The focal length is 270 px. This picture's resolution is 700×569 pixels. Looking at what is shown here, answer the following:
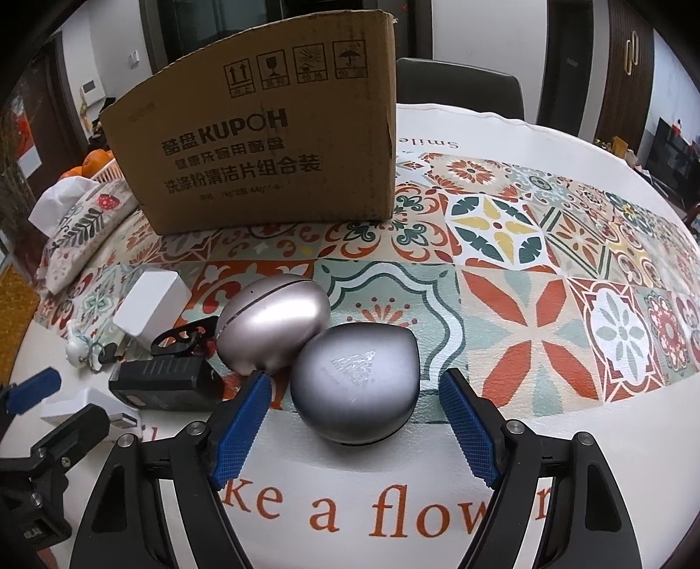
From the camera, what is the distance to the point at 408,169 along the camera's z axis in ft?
0.812

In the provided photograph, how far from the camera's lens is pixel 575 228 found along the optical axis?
18.5 cm

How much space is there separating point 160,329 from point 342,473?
0.137m

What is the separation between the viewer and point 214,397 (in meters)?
0.113

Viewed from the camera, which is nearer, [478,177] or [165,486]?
[165,486]

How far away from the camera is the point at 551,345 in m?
0.125

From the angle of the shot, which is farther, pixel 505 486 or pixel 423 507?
pixel 423 507

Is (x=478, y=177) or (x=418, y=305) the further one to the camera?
(x=478, y=177)

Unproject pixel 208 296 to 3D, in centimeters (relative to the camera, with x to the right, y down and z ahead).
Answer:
(-9.9, -0.3, 16.5)

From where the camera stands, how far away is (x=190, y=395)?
10.2 centimetres

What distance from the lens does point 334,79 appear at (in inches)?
4.27

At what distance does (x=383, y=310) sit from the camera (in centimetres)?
14.9

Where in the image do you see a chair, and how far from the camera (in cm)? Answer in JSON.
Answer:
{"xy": [459, 87], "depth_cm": 50.2}

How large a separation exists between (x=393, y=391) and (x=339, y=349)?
1.08 inches

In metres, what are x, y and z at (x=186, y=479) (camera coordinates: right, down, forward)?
(-0.044, 0.047, 0.049)

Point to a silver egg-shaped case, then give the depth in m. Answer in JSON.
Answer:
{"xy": [274, 324], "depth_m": 0.117}

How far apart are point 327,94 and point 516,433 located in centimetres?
17.6

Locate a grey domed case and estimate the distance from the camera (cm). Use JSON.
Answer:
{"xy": [356, 385], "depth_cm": 9.7}

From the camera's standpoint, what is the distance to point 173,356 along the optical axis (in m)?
0.115

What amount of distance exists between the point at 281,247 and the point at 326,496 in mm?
159
